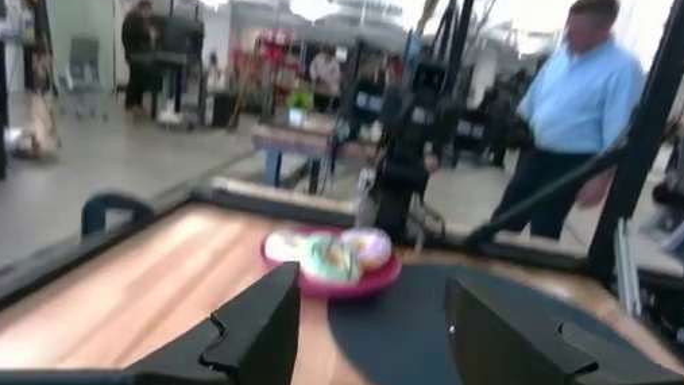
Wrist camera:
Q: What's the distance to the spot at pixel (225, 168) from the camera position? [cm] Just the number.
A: 413
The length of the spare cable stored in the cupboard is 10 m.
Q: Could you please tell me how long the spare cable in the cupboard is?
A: 10 m
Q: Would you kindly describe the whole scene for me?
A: The photo looks across a wooden table with a dark rounded mat and a plate of what look like toy or real doughnuts, with a black robot arm behind it. A few people are standing in a busy workshop-like room in the background. The image is rather blurry.
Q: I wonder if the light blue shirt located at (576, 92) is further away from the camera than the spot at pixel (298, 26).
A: no
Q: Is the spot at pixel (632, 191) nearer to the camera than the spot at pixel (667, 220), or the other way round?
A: spot at pixel (632, 191)
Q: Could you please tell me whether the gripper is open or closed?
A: It is open.
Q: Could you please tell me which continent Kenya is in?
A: Kenya is in Africa.
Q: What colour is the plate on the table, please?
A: The plate is a bright pink colour.
